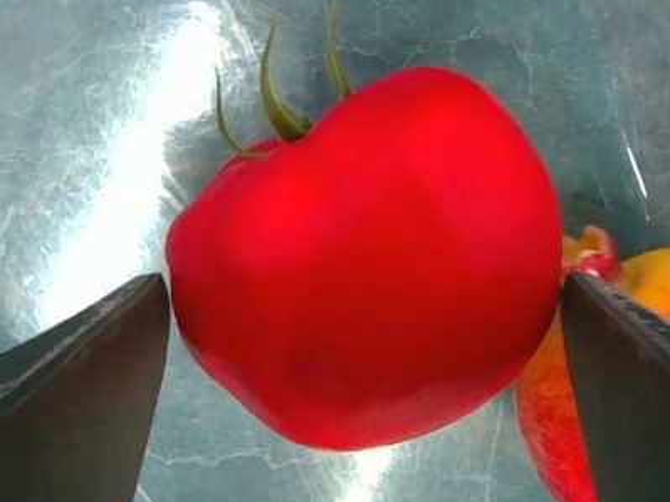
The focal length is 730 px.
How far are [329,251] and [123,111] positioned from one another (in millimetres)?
88

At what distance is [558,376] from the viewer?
163 mm

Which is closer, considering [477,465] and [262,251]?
[262,251]

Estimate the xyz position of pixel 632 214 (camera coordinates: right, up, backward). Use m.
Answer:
(0.085, 0.011, -0.204)

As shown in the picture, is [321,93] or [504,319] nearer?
[504,319]

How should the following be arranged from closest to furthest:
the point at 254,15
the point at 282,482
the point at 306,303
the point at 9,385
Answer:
the point at 9,385, the point at 306,303, the point at 254,15, the point at 282,482

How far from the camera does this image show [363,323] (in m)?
0.131

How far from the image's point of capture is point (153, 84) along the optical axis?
0.187 meters

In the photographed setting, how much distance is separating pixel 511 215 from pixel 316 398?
5.0cm

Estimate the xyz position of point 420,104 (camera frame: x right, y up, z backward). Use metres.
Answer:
(0.016, 0.027, -0.133)

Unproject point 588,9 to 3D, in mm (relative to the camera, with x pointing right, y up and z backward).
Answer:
(69, 66, -190)

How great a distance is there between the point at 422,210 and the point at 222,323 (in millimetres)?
44

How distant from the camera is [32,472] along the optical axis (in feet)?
0.310

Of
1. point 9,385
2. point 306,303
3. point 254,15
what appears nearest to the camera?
point 9,385

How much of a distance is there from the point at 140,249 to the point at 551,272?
4.34 inches

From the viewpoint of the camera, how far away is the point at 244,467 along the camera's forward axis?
0.214 m

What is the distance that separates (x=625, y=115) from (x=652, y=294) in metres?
0.065

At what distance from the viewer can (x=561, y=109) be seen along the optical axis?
0.196m

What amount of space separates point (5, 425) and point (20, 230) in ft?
0.388

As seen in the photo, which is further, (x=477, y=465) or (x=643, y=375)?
(x=477, y=465)

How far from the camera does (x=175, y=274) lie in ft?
0.489

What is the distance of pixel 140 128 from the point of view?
0.623ft

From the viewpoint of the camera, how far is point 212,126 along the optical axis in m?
0.191
